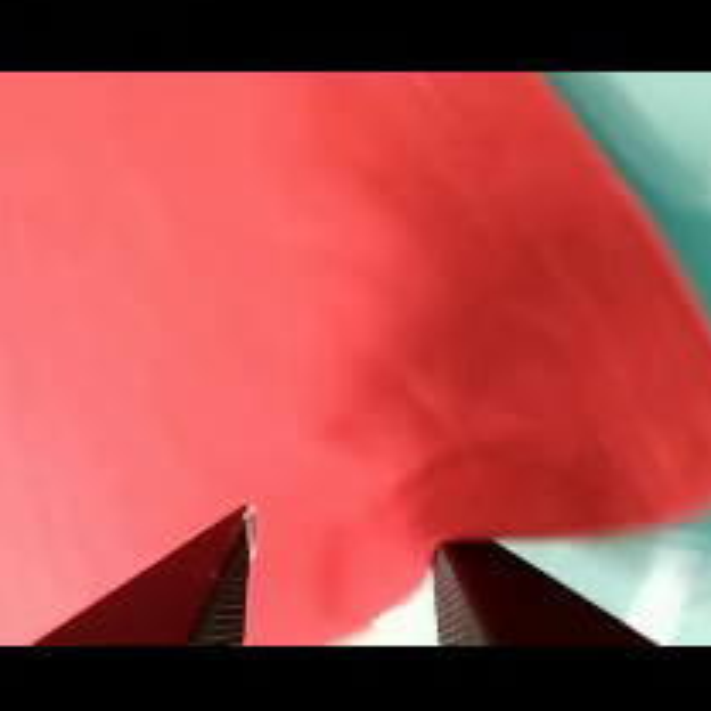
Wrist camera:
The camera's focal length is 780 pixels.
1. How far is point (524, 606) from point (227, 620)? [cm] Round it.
Straight line: 6cm.
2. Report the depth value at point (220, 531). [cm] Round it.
Depth: 15cm.
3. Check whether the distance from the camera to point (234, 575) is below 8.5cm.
No
